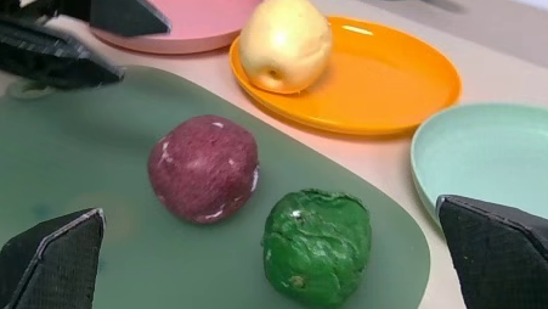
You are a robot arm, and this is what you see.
If the camera were pointing due south, would the maroon fruit at (202, 167) be east or west of the pale yellow pear at (286, 40)? Answer in JSON.
=> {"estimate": "east"}
Moving the green vegetable at (316, 243) and the pale yellow pear at (286, 40) only sideways so that one eclipses the other as seen from the camera, which does the eclipsing, the pale yellow pear at (286, 40) or the green vegetable at (316, 243)? Answer in JSON.
=> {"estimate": "the green vegetable"}
Sliding the green vegetable at (316, 243) straight sideways in the image until it meets the maroon fruit at (202, 167), which direction would it travel: right or left? Answer in JSON.
=> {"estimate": "left"}
If the items were numbered upward starting from the bottom of the picture, which of the maroon fruit at (202, 167) or the green vegetable at (316, 243) gets the larger number? Answer in JSON.
=> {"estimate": "the maroon fruit"}
